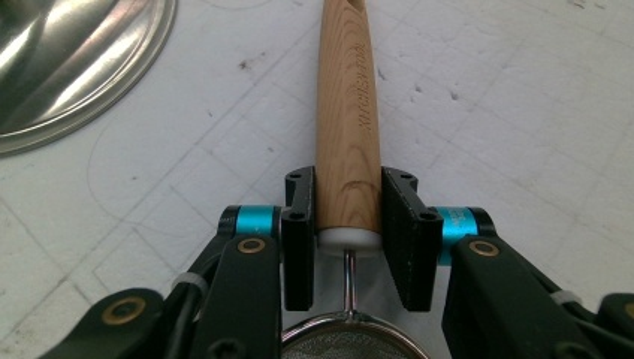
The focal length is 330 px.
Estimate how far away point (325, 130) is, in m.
0.093
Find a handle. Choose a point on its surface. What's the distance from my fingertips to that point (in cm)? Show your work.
Where the fingertips would meet: at (344, 201), depth ≈ 11.4 cm
Handle: at (349, 157), depth ≈ 8.7 cm
Ahead = object depth - fingertip depth = 8.7 - 11.4 = -2.7 cm
Right of the fingertips ≈ -0.1 cm
Down from the fingertips ≈ -1.3 cm
Distance = √(ahead² + right² + down²) = √((-2.7)² + (-0.1)² + (-1.3)²) = 3.0 cm
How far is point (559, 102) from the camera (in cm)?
12.5
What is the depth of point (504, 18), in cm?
14.2
